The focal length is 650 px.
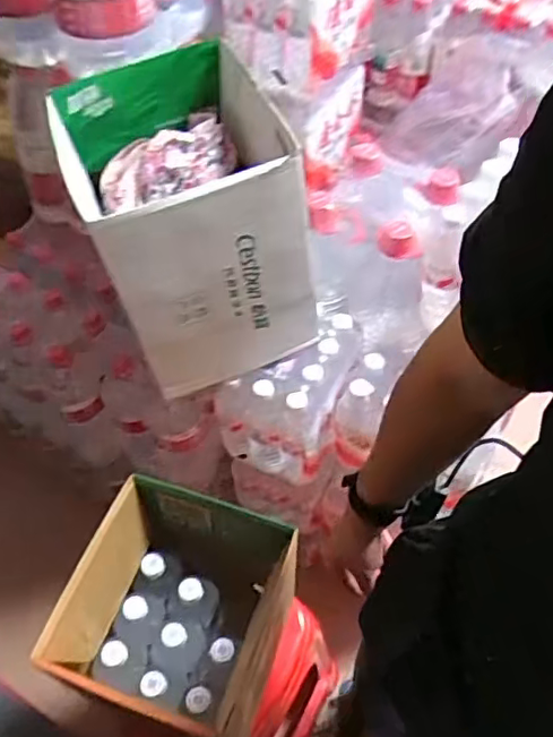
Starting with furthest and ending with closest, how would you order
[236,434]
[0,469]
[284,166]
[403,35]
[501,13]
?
[0,469] → [403,35] → [501,13] → [236,434] → [284,166]

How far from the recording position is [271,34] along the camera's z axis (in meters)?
1.086

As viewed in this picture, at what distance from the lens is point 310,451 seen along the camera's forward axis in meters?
1.088

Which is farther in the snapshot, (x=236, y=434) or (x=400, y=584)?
(x=236, y=434)

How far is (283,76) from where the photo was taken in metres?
1.129

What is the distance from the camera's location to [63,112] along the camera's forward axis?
97.1 centimetres

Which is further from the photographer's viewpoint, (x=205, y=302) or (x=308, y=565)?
(x=308, y=565)

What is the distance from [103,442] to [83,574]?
20.24 inches

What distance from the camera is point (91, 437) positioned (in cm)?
124.8

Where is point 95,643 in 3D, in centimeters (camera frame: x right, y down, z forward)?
(-22.8, 34.7, 80.0)

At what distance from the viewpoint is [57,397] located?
45.88 inches

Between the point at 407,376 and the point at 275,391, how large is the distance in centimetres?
49.5

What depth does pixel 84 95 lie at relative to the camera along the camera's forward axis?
0.950 meters

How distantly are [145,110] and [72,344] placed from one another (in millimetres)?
407

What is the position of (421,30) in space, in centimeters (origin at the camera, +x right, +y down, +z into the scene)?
(28.3, -66.0, 130.7)

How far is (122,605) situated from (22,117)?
33.61 inches

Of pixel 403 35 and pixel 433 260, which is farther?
pixel 403 35

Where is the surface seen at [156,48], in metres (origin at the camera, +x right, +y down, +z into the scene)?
(-0.184, -0.489, 1.014)

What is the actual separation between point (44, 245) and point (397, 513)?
3.082 feet

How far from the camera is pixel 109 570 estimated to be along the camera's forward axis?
32.03 inches

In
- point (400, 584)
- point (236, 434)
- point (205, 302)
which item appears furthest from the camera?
point (236, 434)

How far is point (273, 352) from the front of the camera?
1.022m

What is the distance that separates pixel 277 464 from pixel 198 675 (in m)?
0.390
